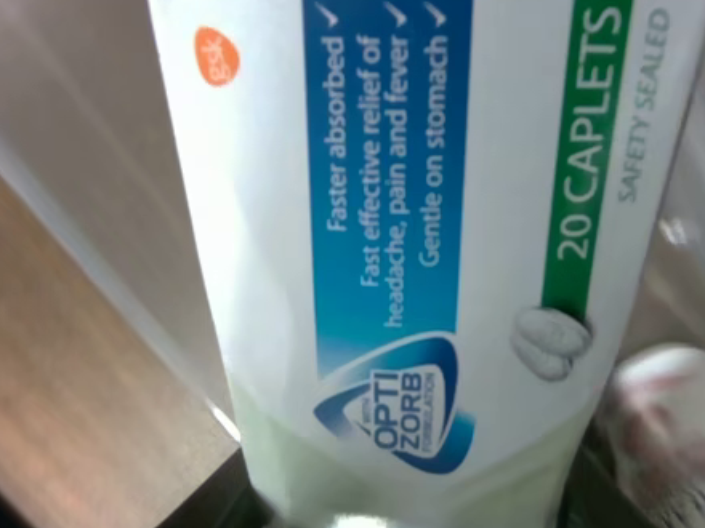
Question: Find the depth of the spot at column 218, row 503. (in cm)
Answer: 7.1 cm

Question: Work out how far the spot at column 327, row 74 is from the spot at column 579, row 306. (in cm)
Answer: 3.6 cm

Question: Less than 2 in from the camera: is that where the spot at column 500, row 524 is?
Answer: nope

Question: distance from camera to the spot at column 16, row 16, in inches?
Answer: 8.2 in

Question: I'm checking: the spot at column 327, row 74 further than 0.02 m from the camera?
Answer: yep

